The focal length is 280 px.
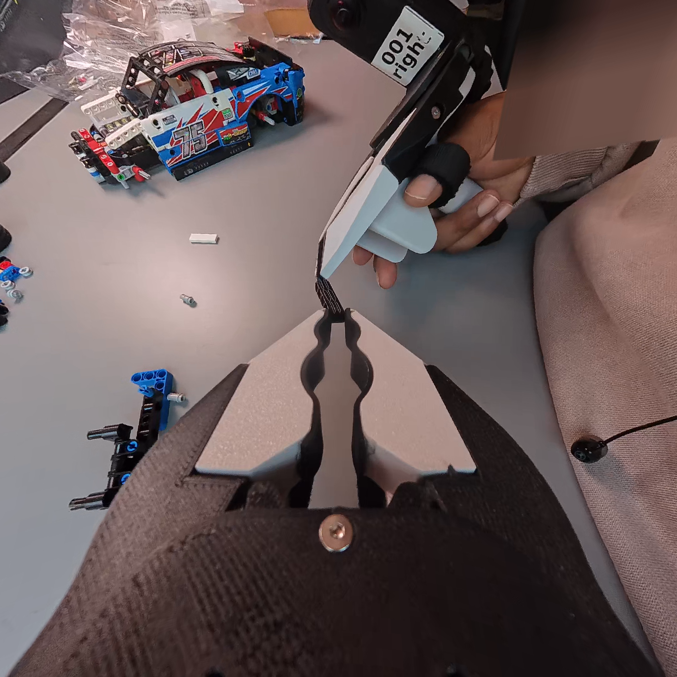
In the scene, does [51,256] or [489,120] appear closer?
[489,120]

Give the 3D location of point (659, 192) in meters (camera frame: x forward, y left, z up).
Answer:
(0.163, -0.184, 0.083)

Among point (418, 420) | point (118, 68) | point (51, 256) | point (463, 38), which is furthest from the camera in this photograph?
point (118, 68)

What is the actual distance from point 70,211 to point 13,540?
282 mm

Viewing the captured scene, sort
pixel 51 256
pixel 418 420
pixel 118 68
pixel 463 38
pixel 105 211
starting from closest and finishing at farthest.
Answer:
pixel 418 420, pixel 463 38, pixel 51 256, pixel 105 211, pixel 118 68

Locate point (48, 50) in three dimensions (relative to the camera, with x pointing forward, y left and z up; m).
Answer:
(0.408, 0.417, 0.414)

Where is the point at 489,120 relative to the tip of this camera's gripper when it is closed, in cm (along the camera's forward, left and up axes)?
(1.5, -8.9, 11.4)

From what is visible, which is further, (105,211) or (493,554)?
(105,211)

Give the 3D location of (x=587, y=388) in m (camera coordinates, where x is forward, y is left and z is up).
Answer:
(0.166, -0.146, -0.029)

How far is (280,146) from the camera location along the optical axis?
0.330 meters

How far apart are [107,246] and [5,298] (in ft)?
0.275

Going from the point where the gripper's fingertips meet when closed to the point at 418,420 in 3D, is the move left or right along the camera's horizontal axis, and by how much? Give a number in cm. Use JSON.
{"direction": "right", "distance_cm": 2.1}

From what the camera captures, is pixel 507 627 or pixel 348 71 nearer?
pixel 507 627

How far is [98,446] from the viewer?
17.6cm

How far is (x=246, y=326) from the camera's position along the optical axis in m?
0.216

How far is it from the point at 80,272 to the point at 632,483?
15.89 inches

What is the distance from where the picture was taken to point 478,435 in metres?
0.072

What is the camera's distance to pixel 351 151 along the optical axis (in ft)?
1.059

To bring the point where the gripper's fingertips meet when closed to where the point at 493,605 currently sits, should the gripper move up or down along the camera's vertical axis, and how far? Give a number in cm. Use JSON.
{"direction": "down", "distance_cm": 5.4}

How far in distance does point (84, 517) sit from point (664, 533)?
29.3cm

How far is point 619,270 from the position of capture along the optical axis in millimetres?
160

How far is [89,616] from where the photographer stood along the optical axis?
4.4cm

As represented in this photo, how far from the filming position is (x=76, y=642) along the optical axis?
0.040 meters

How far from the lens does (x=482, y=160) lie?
18.0 centimetres

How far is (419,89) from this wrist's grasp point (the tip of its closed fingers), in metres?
0.134

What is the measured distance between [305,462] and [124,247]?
0.286 meters

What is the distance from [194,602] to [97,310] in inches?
10.11
